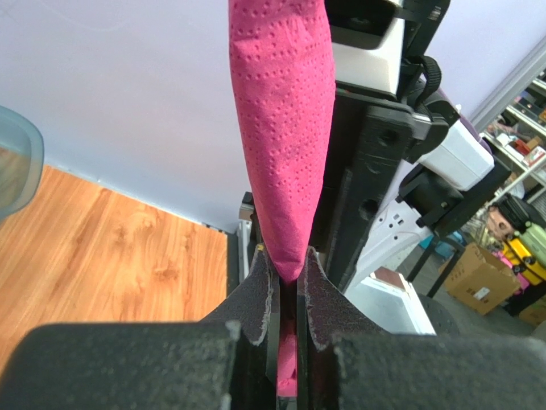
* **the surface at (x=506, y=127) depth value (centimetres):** 419.1
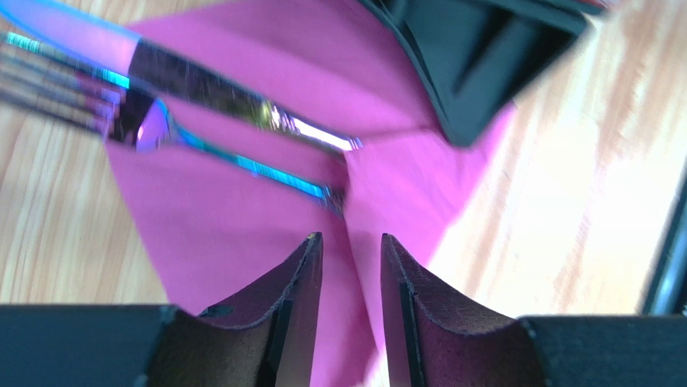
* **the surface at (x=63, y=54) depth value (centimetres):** 15.4
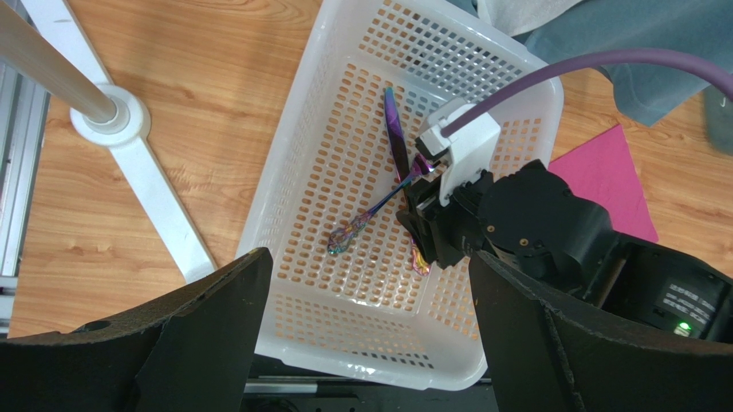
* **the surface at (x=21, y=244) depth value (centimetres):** 34.2
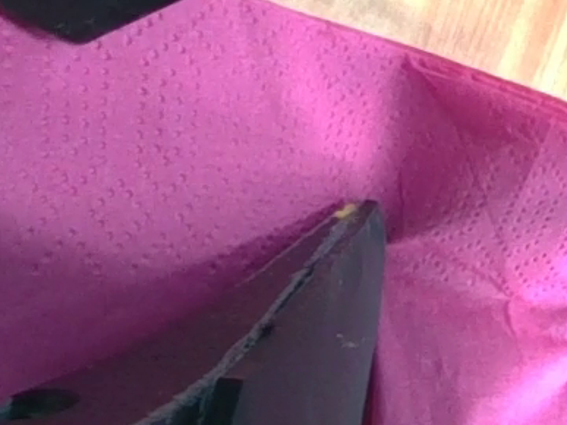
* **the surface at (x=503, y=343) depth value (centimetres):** 16.1
